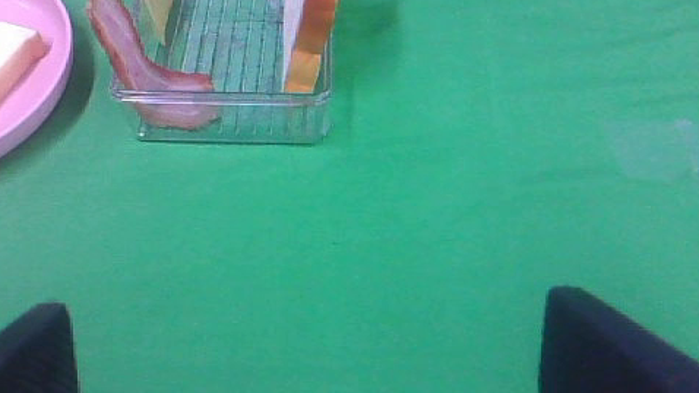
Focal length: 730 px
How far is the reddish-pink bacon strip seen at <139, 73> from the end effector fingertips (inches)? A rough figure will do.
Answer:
14
